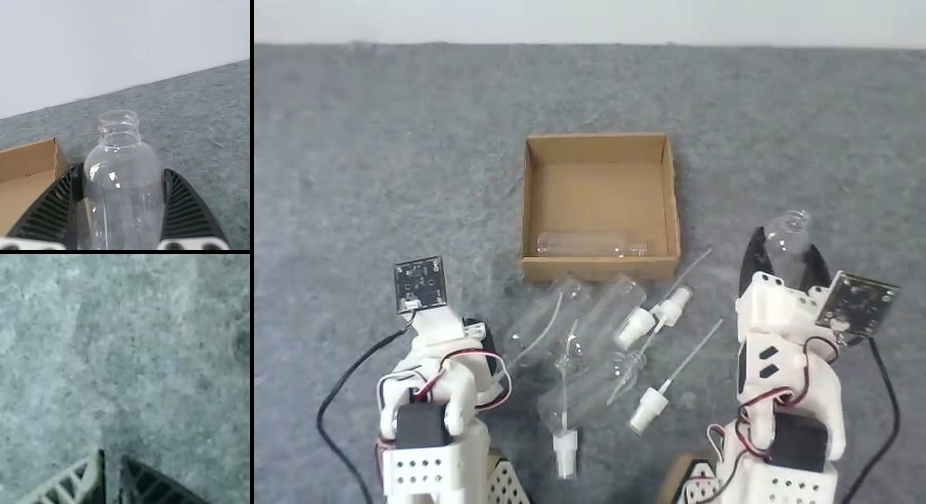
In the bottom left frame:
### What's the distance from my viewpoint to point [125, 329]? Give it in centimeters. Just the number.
18.2

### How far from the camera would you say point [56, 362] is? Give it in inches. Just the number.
7.0

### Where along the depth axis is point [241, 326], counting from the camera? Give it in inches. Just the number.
7.2

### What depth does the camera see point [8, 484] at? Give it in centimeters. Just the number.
16.9

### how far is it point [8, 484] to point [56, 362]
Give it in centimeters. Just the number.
3.8

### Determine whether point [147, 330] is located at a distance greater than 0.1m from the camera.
Yes

